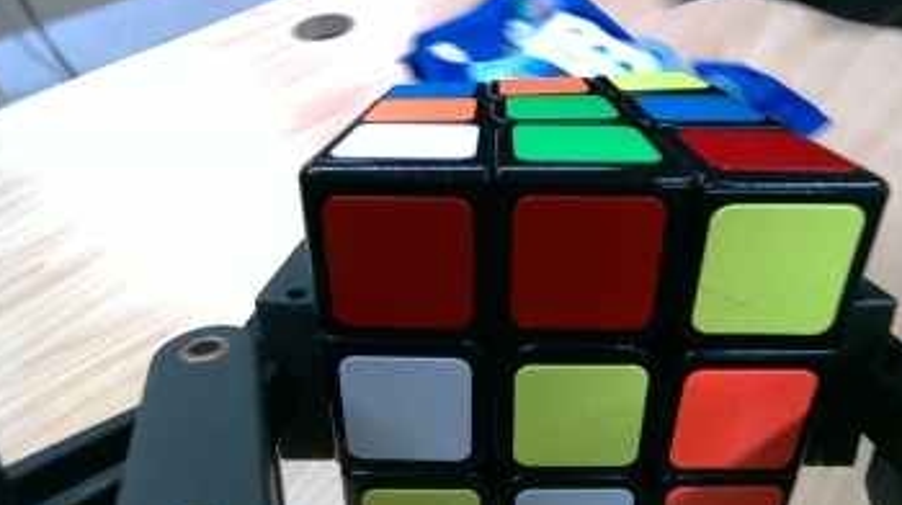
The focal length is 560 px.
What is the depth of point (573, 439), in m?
0.074
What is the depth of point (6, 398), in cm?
22.2
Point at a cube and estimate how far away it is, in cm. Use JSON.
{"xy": [586, 310], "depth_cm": 6.7}
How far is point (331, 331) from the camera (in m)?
0.070
